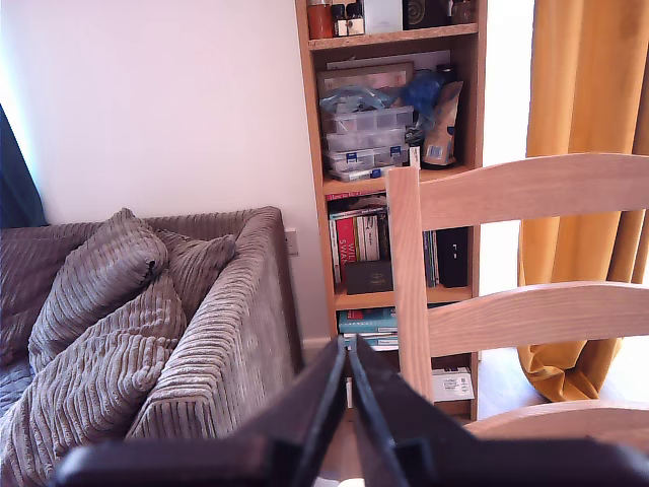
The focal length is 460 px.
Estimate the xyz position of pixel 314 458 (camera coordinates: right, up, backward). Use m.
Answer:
(-0.002, -0.039, -0.083)

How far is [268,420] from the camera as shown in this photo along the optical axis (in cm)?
8.6

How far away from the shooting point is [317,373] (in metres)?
0.11

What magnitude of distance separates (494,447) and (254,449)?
0.096ft

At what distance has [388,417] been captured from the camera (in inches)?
3.37

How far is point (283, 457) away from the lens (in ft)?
0.20

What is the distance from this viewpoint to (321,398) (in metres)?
0.09

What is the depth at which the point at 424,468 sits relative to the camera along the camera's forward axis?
2.24 inches

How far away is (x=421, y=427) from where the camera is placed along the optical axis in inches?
3.20

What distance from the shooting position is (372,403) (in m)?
0.09

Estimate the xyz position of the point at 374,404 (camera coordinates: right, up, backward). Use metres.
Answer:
(0.009, -0.032, -0.091)

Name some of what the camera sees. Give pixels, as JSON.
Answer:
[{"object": "sofa", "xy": [133, 335]}]
